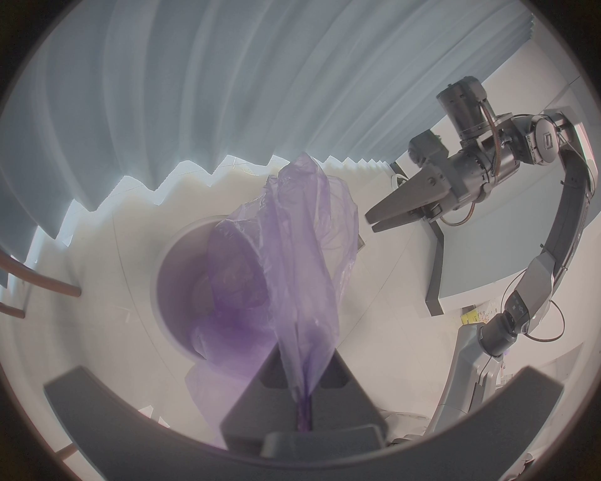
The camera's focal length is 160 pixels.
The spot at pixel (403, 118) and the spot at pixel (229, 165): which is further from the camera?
the spot at pixel (403, 118)

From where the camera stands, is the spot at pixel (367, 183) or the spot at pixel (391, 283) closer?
the spot at pixel (391, 283)

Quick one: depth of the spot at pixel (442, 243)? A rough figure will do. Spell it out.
one thousand four hundred two millimetres

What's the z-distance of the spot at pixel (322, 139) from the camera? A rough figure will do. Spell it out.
seven hundred twenty-six millimetres

